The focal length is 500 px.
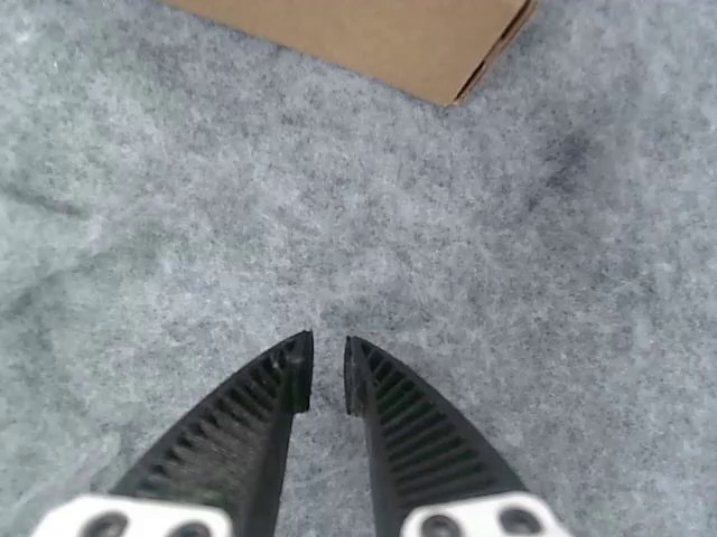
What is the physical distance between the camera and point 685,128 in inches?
6.28

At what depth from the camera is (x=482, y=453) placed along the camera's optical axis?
0.295 ft

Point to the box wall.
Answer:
(371, 34)

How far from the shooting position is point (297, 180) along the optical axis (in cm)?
14.4

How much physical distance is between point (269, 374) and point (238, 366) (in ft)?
0.10

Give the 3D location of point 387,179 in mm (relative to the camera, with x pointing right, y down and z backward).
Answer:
(5, -26, -148)

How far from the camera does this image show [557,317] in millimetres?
151

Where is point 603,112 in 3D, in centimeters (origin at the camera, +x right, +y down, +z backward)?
(7.2, -4.8, -15.7)

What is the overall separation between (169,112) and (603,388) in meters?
0.15

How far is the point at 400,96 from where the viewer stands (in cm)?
15.0

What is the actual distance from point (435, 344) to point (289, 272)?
4.7 centimetres

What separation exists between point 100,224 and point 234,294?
0.04 meters

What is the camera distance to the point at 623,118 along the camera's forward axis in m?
0.16

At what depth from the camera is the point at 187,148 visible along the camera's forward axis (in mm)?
141

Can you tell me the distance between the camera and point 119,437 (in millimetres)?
131
